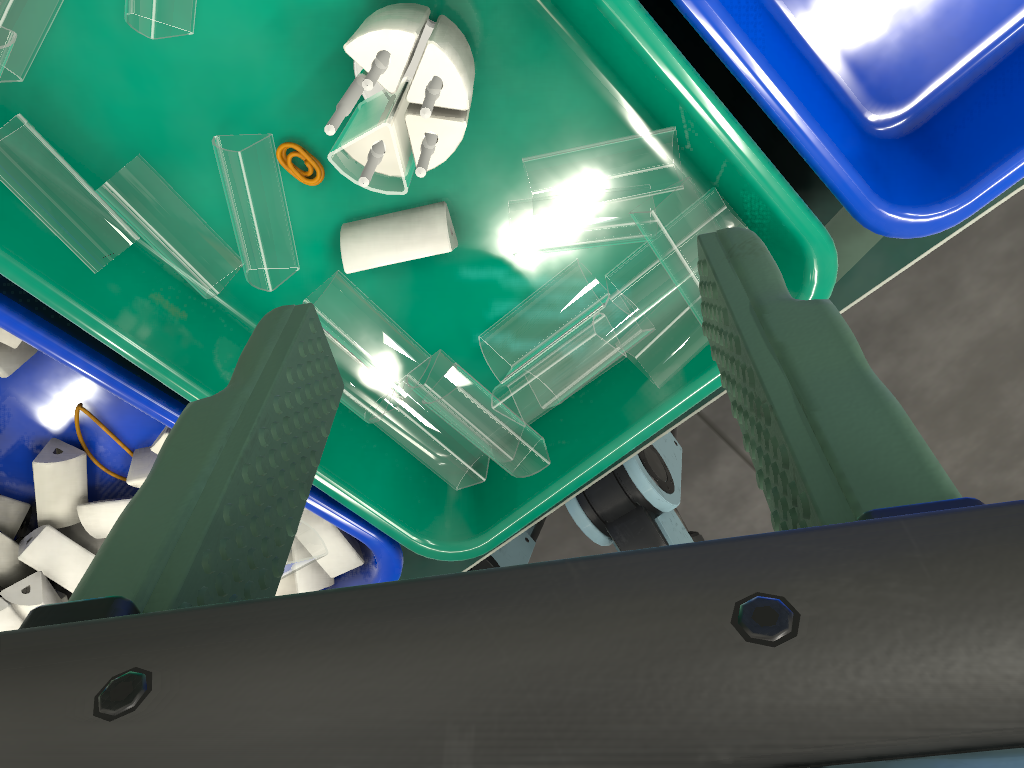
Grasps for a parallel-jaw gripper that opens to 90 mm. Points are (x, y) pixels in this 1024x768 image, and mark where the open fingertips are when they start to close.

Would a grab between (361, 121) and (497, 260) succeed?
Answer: No

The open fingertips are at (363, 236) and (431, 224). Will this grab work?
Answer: No

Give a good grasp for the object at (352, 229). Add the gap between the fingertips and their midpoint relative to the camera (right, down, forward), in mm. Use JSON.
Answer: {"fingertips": [[309, 249], [488, 210]], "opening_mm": 71, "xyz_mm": [-44, -58, 305]}

